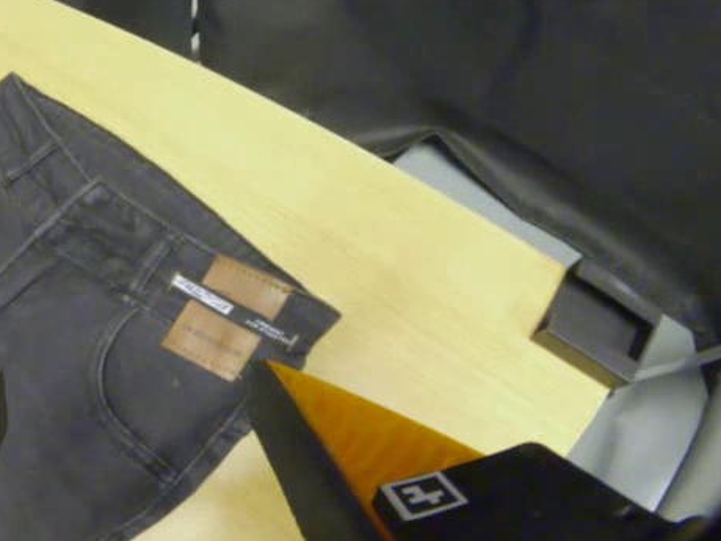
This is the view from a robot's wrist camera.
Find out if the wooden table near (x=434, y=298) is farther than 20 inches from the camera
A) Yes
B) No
B)
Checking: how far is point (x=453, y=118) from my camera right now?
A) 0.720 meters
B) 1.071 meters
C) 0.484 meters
B)
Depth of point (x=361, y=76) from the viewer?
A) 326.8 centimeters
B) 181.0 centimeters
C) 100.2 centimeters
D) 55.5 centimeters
C)
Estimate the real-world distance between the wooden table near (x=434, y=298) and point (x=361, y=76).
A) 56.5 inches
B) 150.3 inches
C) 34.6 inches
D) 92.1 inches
C)
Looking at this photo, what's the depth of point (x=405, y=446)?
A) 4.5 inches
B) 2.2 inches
A)
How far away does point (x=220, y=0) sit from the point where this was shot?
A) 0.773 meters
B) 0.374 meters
A)
